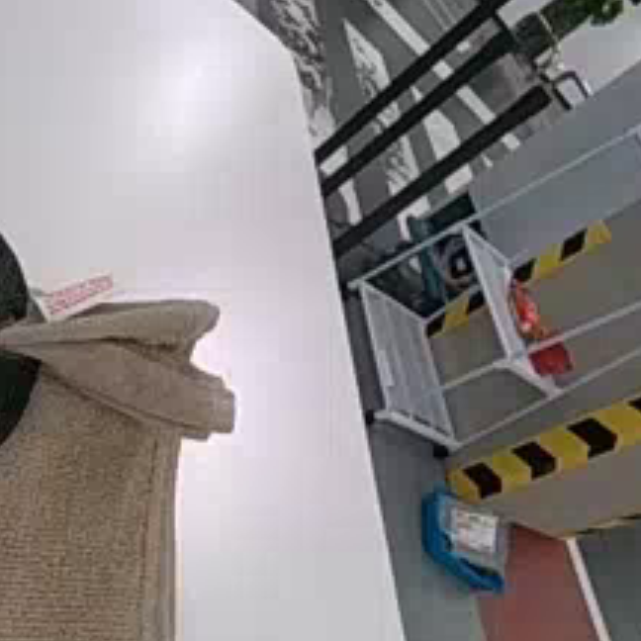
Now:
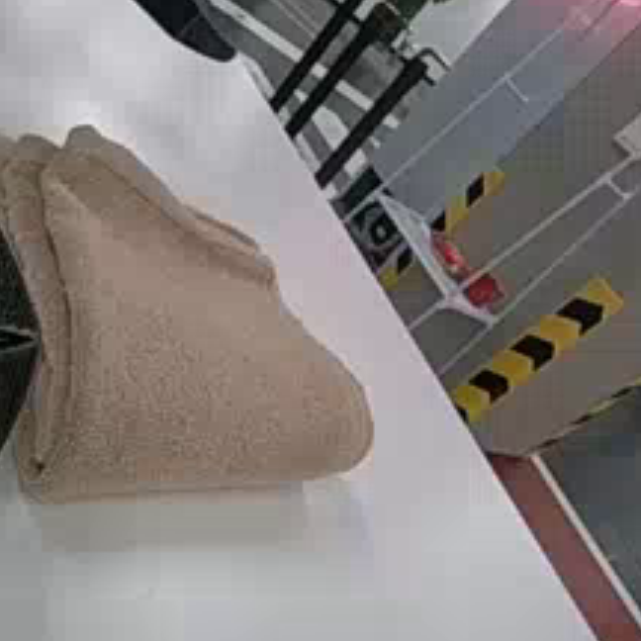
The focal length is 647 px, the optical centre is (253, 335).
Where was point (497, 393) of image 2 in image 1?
[541, 470]
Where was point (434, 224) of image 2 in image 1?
[518, 271]
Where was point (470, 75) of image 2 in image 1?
[605, 113]
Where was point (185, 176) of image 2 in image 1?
[114, 225]
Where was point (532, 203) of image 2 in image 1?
[634, 274]
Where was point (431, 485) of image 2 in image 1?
out of view
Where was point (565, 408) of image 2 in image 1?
[613, 502]
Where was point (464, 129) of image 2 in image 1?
[578, 174]
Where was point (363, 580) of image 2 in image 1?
out of view
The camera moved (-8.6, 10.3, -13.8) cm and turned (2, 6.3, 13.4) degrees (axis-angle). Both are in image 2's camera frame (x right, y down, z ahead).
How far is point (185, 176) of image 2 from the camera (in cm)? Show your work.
Match in image 1: (114, 225)
Lens distortion: small
With the camera's turn undone = (114, 225) rotated by (-2, -6.3, -13.4) degrees = (19, 289)
Shift in x = 19 - 185 = -166 px
Pixels from centre = 19 - 253 = -234 px
Depth = (focal length × move right - pixels from centre × move ahead) / shift = (647 × (-8.6) - (-234) × (-13.8)) / (-166) = (-5564.2 - 3229.2) / (-166) = -8793.4 / (-166) = 53.0 cm
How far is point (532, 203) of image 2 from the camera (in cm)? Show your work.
Match in image 1: (634, 274)
Lens distortion: small
With the camera's turn undone = (634, 274) rotated by (-2, -6.3, -13.4) degrees = (523, 226)
Shift in y = 226 - 203 = 23 px
Pixels from centre = 226 - 335 = -109 px
Depth = (focal length × move down - pixels from centre × move ahead) / shift = (647 × 10.3 - (-109) × (-13.8)) / 23 = (6664.1 - 1504.2) / 23 = 5159.9 / 23 = 224.3 cm
